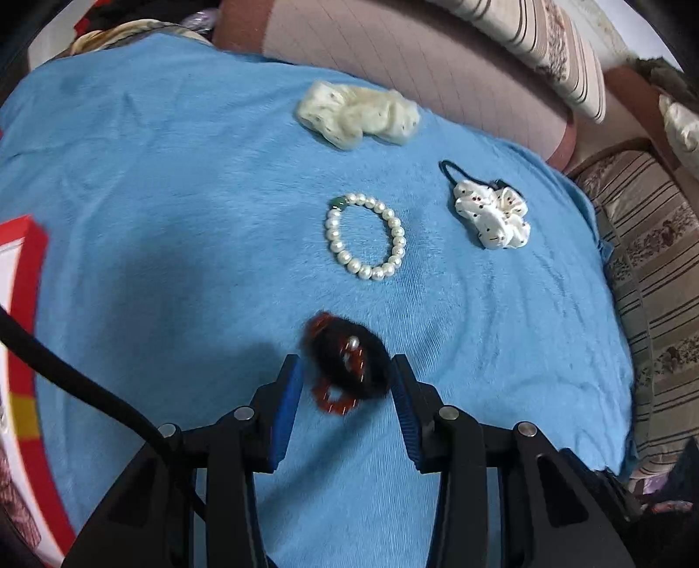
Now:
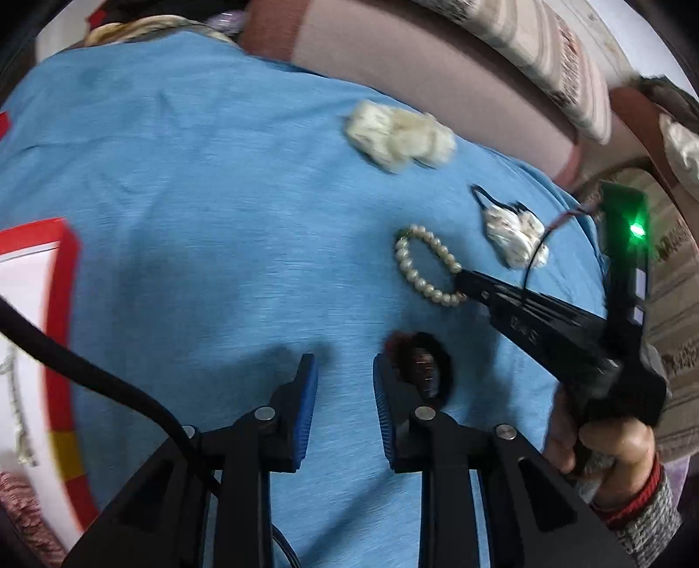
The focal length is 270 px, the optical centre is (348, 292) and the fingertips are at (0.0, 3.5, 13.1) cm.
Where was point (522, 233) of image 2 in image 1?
[497, 208]
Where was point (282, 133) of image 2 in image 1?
[232, 120]
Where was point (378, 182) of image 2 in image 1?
[326, 160]
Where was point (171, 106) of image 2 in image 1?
[134, 106]
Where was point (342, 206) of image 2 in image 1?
[278, 184]
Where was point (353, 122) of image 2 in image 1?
[304, 103]
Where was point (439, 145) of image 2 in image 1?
[398, 118]
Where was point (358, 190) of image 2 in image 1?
[300, 168]
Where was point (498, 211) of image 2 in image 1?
[468, 186]
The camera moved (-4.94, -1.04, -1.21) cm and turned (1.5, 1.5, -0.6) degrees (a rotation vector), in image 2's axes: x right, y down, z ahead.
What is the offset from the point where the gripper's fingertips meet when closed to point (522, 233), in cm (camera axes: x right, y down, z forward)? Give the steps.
Same point in image 1: (497, 208)
Lens distortion: too large to triangulate
Depth: about 23.1 cm
Right of the camera: about 18.0 cm
Down from the camera: about -6.2 cm
Offset = (right, down, depth) - fingertips = (18.0, -6.2, 23.1) - (0.0, 3.5, 13.1) = (18.0, -9.7, 10.0) cm
Between the fingers? no
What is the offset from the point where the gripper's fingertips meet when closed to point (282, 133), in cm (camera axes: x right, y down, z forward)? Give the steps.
Same point in image 1: (232, 120)
Lens distortion: too large to triangulate
Depth: about 20.4 cm
Right of the camera: about -5.9 cm
Down from the camera: about -14.2 cm
Offset = (right, down, depth) - fingertips = (-5.9, -14.2, 20.4) - (0.0, 3.5, 13.1) = (-5.9, -17.7, 7.3) cm
Between the fingers? no
